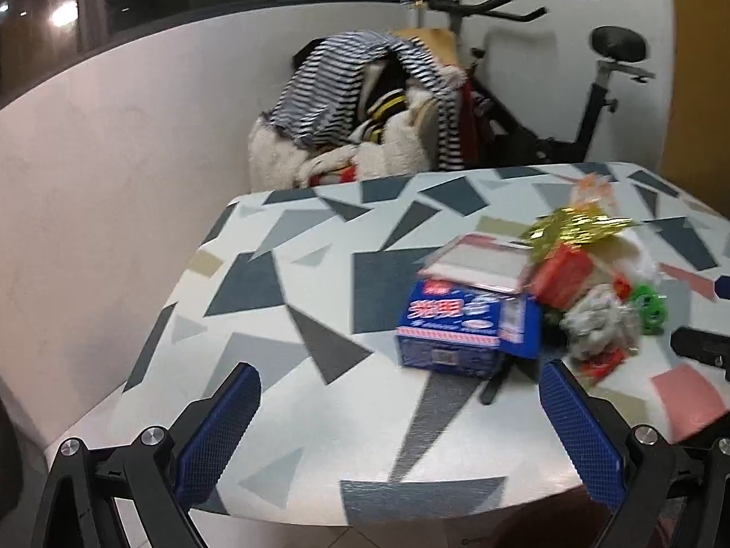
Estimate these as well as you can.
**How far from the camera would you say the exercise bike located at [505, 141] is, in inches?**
I'd estimate 45.0in.

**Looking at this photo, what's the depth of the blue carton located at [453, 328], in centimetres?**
Around 27.4cm.

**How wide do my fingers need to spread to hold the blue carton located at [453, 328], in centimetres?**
Just about 7.7cm.

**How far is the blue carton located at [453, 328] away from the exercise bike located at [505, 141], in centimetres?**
105.8cm

